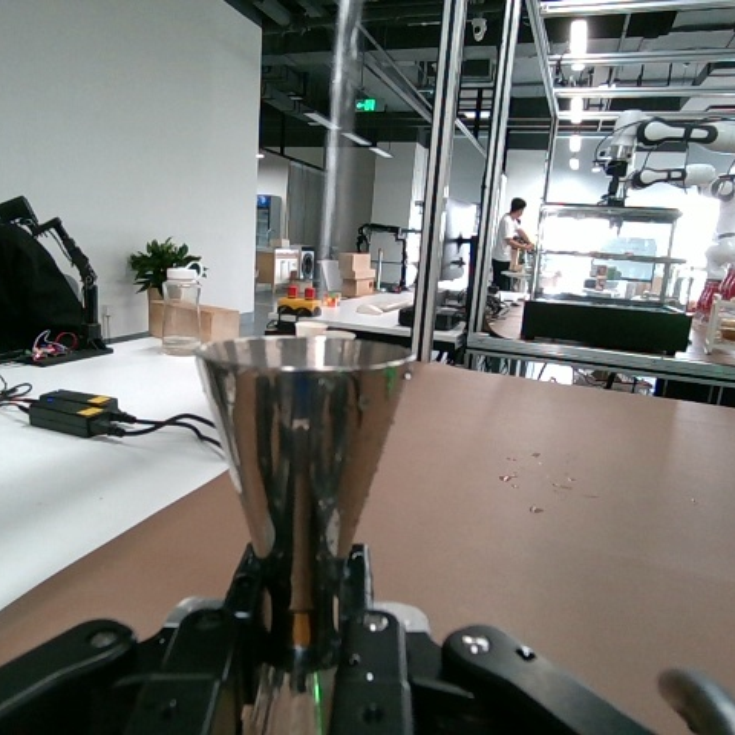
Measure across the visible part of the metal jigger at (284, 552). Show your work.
True size ≈ 7.6 cm
Edge pixels: (273, 687), (304, 339)
Apparent size = √((304 - 273)² + (687 - 339)²) = 349 px
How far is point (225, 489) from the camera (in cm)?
64.3
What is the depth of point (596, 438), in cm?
91.4
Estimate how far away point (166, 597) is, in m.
0.443
